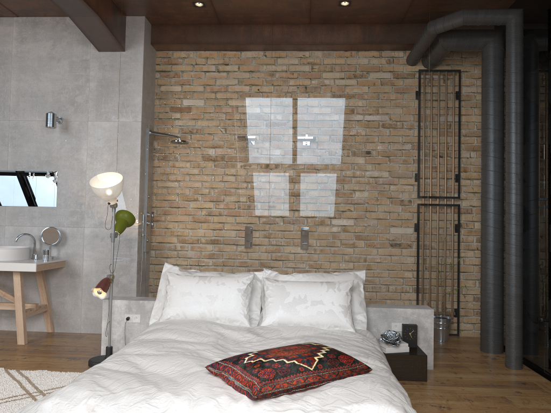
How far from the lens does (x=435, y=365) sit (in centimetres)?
406

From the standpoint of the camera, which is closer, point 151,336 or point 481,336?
point 151,336

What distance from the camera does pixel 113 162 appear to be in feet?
16.5

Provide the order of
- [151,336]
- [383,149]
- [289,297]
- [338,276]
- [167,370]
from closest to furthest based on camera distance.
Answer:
[167,370] → [151,336] → [289,297] → [338,276] → [383,149]

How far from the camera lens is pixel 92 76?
509 centimetres

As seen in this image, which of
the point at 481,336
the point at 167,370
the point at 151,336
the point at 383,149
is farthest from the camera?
the point at 481,336

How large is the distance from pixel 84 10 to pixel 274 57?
1.75 metres

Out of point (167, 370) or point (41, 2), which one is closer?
point (167, 370)

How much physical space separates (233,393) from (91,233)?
336 centimetres

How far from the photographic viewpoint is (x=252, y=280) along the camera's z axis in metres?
3.81

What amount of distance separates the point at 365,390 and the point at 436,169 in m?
3.46

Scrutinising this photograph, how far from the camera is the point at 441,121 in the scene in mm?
5195

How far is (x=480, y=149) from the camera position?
524cm

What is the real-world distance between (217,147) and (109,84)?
1620 millimetres

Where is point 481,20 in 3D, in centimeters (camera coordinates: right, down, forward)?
(179, -161, 414)

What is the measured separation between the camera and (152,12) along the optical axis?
14.5ft

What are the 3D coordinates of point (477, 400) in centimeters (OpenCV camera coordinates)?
(138, 133, 326)

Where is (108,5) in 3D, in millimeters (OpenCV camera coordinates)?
(-1619, -1952, 4623)

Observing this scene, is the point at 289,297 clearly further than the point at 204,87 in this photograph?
No

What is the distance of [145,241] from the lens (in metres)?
4.34

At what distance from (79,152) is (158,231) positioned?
1473 millimetres

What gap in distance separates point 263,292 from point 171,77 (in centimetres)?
213

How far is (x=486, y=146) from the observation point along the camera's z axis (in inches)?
181
